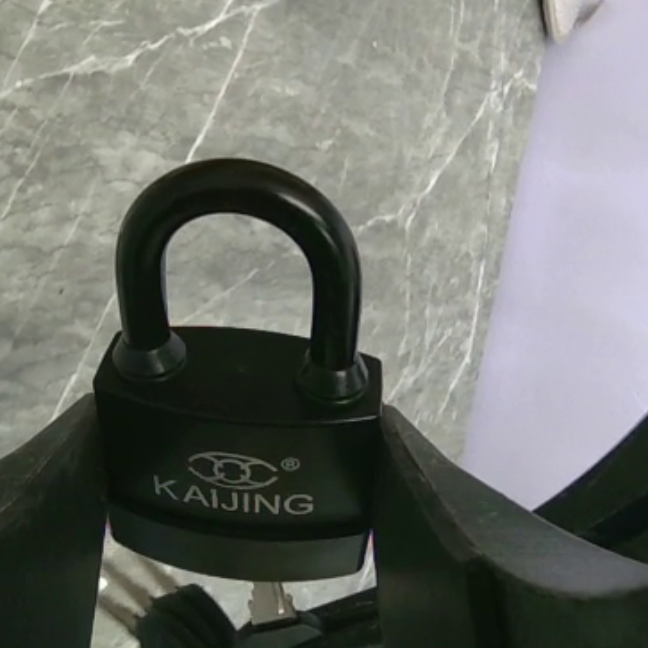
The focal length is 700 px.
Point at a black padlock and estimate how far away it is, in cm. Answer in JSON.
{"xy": [240, 434], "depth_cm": 12.3}
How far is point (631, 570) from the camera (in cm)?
7.0
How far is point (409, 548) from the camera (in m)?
0.102
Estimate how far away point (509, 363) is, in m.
0.726
